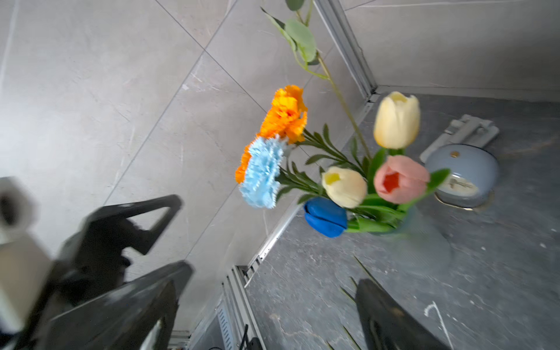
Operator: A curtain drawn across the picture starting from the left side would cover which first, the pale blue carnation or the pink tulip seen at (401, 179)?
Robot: the pale blue carnation
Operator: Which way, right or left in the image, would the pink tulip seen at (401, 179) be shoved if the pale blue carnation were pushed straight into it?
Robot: right
